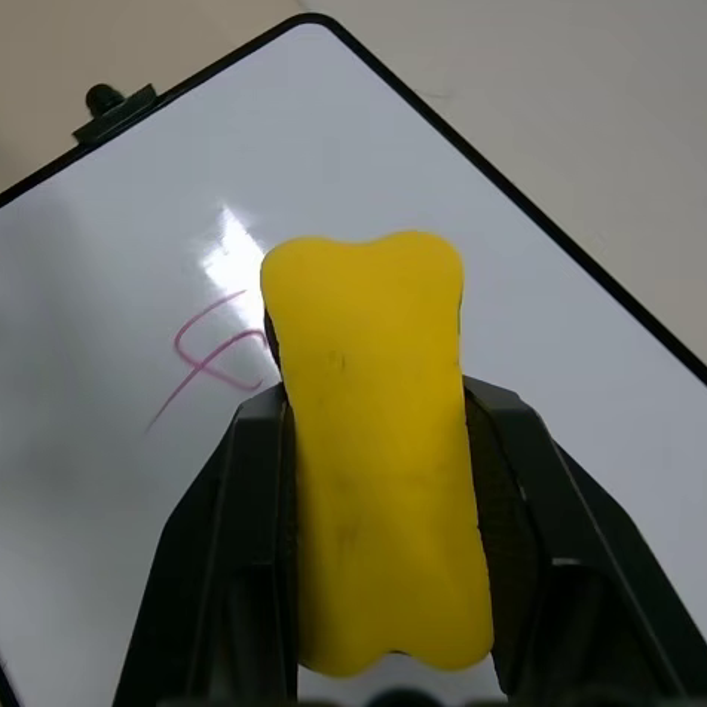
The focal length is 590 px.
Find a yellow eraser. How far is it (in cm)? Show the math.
Position in the image: (363, 314)
Edges: (359, 244), (393, 651)
Size in the image = √((393 − 359)² + (651 − 244)²) = 408 px
True size ≈ 6.0 cm
Distance from the camera = focal length × true size / size in the image = 590 × 6.0 / 408 = 8.7 cm
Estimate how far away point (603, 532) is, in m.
0.063
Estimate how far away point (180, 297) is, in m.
0.180
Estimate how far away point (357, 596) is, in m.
0.074
